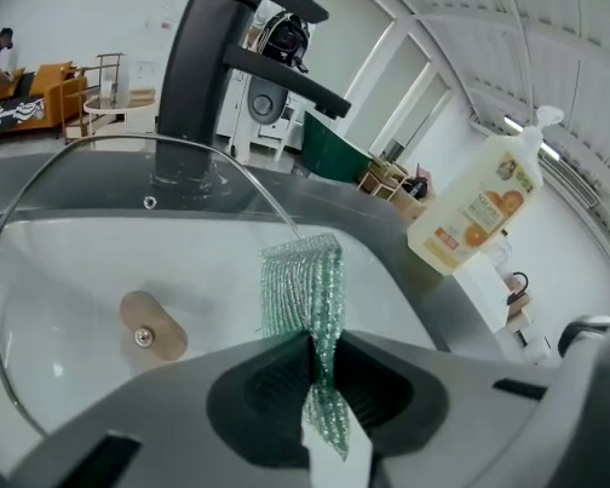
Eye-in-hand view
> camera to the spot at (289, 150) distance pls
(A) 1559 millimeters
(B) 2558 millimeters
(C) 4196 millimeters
(B) 2558 millimeters
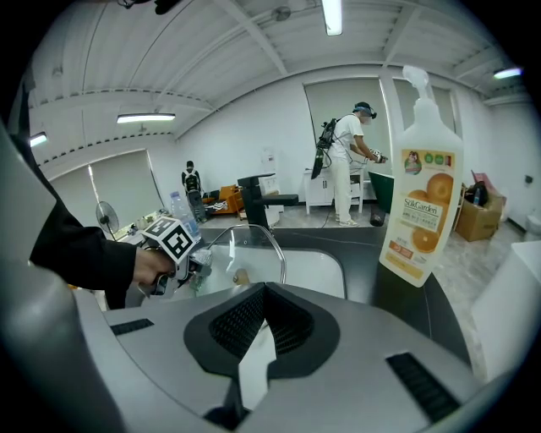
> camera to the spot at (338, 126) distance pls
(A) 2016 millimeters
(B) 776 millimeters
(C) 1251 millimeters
(C) 1251 millimeters
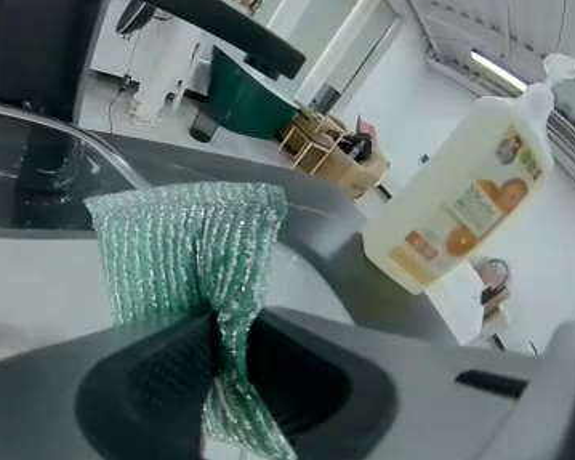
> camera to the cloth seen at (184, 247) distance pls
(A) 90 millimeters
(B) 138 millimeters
(A) 90 millimeters
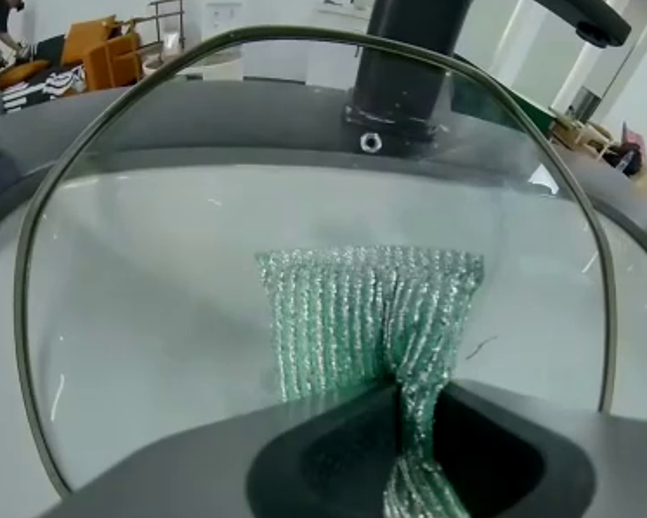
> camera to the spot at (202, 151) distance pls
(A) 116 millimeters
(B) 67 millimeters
(A) 116 millimeters
